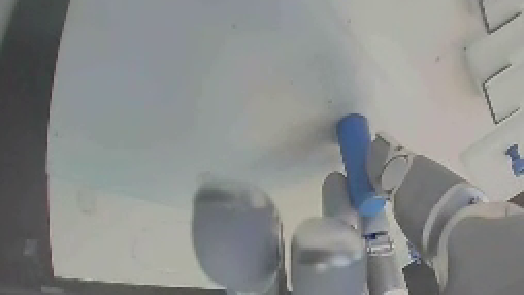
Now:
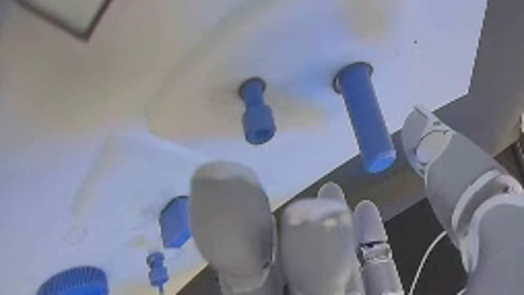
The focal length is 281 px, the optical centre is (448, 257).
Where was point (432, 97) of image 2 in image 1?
out of view
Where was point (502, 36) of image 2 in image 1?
out of view
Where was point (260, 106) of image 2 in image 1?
[519, 157]
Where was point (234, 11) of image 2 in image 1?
[519, 115]
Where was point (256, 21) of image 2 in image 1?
out of view
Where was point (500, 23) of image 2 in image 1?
out of view
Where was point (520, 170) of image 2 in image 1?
out of view
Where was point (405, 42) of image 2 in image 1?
out of view
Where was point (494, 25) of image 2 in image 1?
out of view
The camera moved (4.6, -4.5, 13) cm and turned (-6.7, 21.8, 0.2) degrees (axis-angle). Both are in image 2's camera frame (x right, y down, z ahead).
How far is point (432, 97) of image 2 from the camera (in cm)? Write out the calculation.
In image 1: out of view, so can't triangulate
Estimated depth ≈ 20.9 cm
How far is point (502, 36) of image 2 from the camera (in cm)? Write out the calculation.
In image 1: out of view, so can't triangulate
Estimated depth ≈ 17.6 cm
